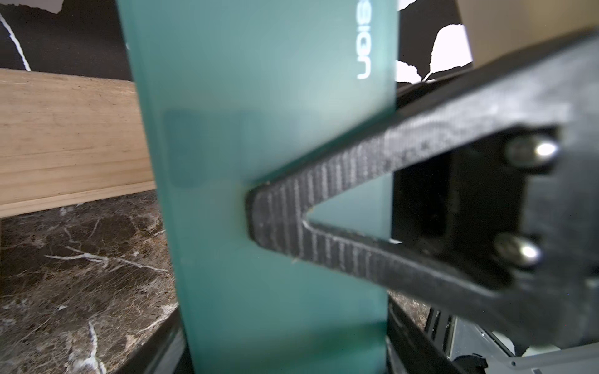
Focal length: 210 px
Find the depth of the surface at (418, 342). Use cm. Estimated at 6.9 cm.
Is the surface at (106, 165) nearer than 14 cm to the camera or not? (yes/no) no
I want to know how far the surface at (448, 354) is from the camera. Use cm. Its depth is about 6.2 cm.
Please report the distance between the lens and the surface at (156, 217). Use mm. Around 425 mm.
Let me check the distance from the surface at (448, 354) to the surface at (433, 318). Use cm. Looks like 70.0 cm.
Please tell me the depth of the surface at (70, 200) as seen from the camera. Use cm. 18.7 cm from the camera.
